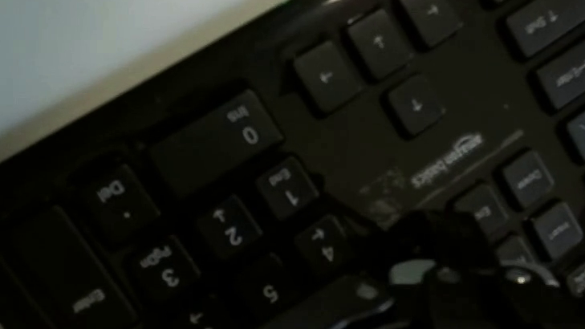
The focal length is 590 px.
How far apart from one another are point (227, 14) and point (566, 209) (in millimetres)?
119

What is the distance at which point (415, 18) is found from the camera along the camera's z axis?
0.563ft

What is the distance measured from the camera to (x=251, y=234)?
0.159m

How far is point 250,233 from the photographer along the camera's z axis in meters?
0.159

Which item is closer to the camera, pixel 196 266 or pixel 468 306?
pixel 468 306

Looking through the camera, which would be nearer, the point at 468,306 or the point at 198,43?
the point at 468,306

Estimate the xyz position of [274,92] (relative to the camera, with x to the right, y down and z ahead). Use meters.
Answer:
(-0.005, -0.020, 0.164)

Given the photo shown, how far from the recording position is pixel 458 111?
175mm

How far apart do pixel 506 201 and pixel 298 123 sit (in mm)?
69

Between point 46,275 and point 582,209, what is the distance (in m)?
0.158

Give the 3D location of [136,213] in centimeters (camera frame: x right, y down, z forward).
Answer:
(-4.0, 1.3, 15.5)

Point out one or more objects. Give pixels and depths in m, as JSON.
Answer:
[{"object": "keyboard", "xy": [375, 155], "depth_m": 0.169}]

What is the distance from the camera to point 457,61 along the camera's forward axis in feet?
0.576

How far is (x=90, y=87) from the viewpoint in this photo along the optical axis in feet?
0.549

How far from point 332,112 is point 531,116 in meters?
0.065

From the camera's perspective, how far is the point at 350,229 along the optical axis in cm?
16.5

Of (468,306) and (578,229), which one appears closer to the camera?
(468,306)

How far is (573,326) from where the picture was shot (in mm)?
97
